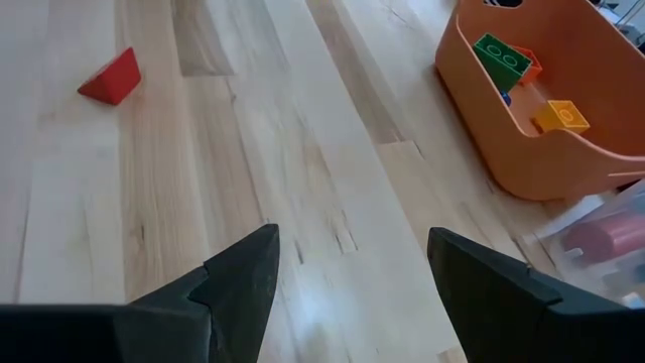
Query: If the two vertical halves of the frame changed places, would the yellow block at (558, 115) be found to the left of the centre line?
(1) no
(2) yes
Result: 2
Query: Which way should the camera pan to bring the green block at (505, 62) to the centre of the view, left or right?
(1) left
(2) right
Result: 2
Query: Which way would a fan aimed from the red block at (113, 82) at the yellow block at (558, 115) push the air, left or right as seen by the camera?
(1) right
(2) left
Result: 1
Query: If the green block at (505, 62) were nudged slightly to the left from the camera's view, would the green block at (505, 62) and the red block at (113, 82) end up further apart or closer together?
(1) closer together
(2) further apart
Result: 1
